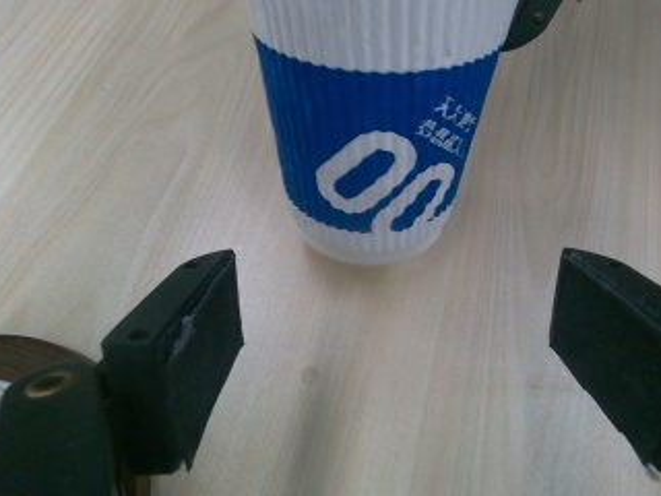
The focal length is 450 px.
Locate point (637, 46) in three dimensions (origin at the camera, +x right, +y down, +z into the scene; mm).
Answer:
(168, -110, 235)

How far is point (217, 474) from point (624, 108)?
0.803 ft

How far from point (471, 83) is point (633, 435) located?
8.1 centimetres

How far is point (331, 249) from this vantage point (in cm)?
15.1

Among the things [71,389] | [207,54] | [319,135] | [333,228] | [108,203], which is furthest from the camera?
[207,54]

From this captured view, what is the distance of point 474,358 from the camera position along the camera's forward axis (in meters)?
0.165

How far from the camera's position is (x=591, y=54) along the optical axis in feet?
0.760

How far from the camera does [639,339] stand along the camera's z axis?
70 mm

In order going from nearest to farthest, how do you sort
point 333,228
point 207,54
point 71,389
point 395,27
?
1. point 71,389
2. point 395,27
3. point 333,228
4. point 207,54

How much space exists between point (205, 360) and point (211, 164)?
13.2cm

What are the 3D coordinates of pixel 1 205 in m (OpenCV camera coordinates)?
(-0.133, -0.017, 0.187)

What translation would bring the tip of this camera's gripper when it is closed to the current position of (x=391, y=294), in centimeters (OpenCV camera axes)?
(0.9, 1.1, 6.2)

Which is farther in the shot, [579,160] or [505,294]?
[579,160]

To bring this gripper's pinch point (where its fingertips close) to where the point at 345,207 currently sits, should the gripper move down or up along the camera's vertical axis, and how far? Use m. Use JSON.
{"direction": "up", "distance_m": 0.019}

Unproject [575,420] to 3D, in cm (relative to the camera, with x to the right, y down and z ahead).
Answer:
(8.9, 6.2, 15.7)

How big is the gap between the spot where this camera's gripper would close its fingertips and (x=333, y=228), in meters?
0.035

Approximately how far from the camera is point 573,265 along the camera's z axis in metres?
0.088

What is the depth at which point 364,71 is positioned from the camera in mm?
99

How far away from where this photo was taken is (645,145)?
0.208 meters

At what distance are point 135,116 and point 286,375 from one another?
0.135m

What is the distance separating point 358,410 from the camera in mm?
158

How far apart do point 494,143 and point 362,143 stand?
0.383 feet

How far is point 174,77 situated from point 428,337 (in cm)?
16.7

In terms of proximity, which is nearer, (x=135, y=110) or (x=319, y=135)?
(x=319, y=135)

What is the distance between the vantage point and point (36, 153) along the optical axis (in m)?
0.197

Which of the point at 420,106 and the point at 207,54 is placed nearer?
the point at 420,106

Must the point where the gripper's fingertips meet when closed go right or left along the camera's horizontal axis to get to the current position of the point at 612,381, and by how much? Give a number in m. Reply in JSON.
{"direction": "right", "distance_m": 0.035}
